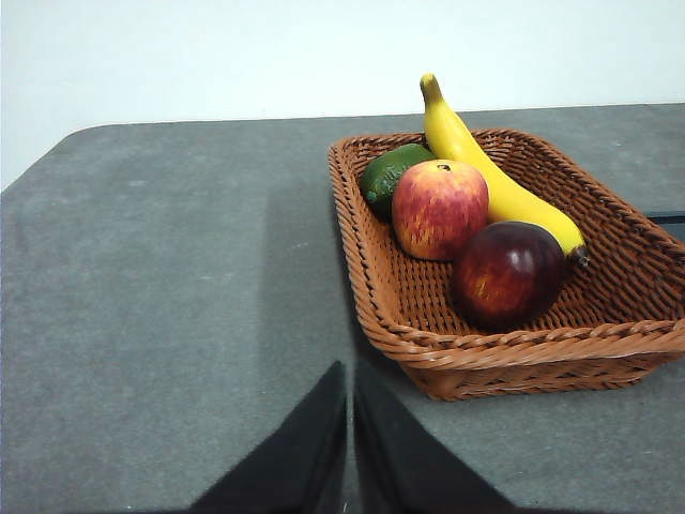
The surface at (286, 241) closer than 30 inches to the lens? Yes
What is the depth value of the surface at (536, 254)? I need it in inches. About 10.7 inches
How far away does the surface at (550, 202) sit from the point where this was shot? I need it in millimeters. About 393 millimeters
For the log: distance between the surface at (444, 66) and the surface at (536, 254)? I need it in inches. About 19.9 inches
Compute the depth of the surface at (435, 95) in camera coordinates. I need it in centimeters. About 40.9 centimeters
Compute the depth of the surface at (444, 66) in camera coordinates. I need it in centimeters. About 69.7 centimeters
